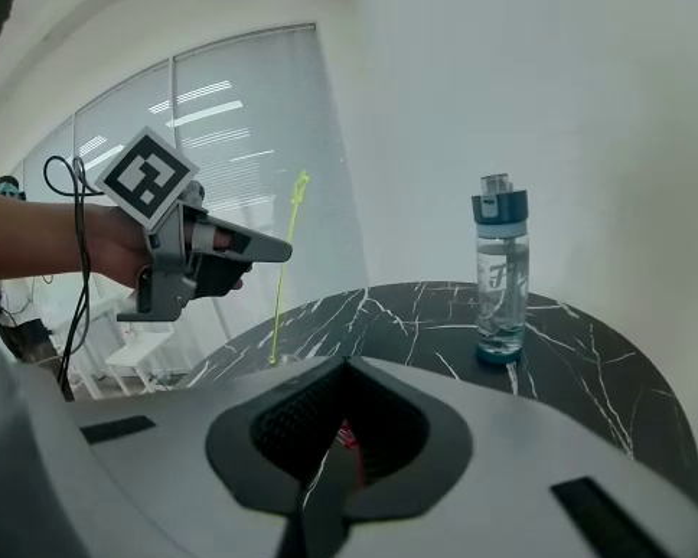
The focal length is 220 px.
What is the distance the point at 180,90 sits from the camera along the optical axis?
94.7 centimetres

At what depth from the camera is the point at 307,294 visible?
150.5 centimetres

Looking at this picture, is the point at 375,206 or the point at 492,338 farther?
the point at 375,206

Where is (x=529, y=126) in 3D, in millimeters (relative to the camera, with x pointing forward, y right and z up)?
(345, 433, 346)

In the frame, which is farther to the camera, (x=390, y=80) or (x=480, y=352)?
(x=390, y=80)

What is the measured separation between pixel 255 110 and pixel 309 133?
40.1cm

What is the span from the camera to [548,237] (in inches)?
15.75

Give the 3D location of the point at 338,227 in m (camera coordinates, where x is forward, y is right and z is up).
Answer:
(1.403, -0.072, 0.342)

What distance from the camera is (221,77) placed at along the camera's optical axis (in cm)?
97.8

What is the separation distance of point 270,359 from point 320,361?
1.189ft

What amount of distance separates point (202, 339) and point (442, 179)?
1.866 metres

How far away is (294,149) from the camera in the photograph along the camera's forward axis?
3.999ft

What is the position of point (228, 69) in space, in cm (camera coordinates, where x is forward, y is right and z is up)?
(96.8, -84.5, 140.4)

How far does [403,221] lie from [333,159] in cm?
60.7

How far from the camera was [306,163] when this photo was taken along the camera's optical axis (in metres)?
1.257

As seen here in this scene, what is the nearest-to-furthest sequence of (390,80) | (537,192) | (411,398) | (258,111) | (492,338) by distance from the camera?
(411,398) → (492,338) → (537,192) → (390,80) → (258,111)

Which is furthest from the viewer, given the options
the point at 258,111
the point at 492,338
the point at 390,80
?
the point at 258,111

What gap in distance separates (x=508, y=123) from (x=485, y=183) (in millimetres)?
416

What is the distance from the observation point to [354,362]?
10.5 cm

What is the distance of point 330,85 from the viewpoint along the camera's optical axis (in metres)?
1.087

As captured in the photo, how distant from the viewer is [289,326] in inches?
21.08

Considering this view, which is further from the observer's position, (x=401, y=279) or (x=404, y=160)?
(x=401, y=279)

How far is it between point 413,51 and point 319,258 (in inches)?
49.95
